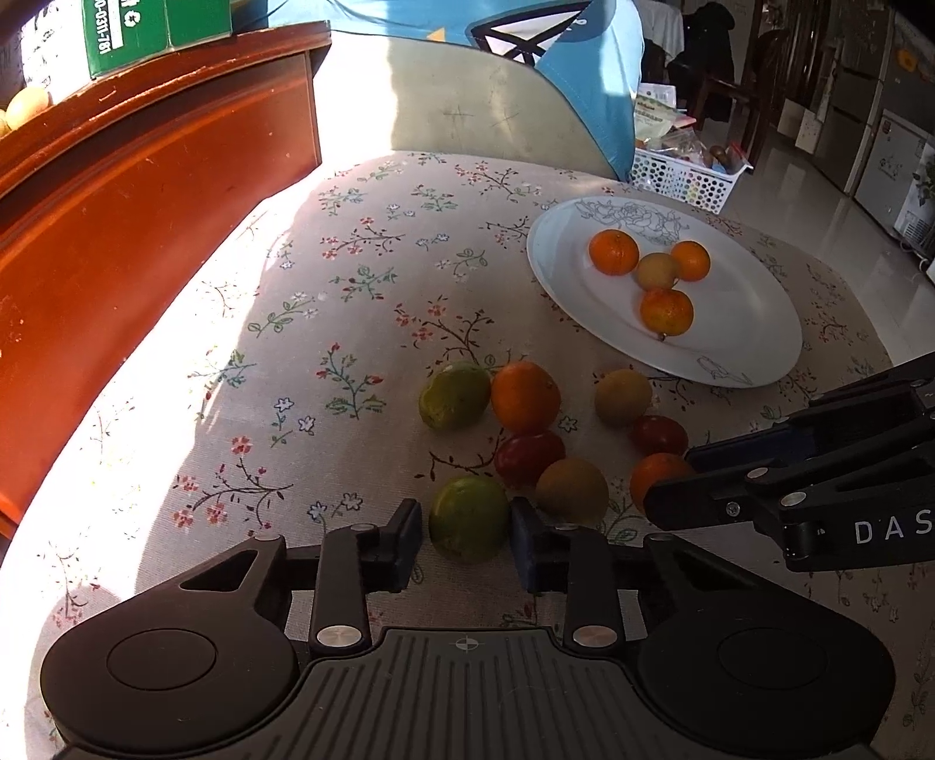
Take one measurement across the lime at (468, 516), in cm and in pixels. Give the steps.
True size ≈ 3.2 cm
Opposite edges: (465, 563), (472, 474)
Apparent size = √((472 - 465)² + (563 - 474)²) = 89 px
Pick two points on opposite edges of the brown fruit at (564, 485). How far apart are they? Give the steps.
True size ≈ 2.7 cm
Opposite edges: (541, 474), (607, 507)
Apparent size = √((607 - 541)² + (507 - 474)²) = 74 px
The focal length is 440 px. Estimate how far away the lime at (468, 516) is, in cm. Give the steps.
Depth = focal length × true size / apparent size = 440 × 3.2 / 89 = 15.8 cm
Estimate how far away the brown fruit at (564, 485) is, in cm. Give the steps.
Depth = focal length × true size / apparent size = 440 × 2.7 / 74 = 16.1 cm
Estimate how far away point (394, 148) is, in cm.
39.1
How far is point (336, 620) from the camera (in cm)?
6.5
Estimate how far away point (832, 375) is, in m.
0.23
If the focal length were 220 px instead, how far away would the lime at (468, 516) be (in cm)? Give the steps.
Depth = focal length × true size / apparent size = 220 × 3.2 / 89 = 7.9 cm
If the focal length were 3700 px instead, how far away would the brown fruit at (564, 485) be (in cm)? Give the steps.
Depth = focal length × true size / apparent size = 3700 × 2.7 / 74 = 135.0 cm
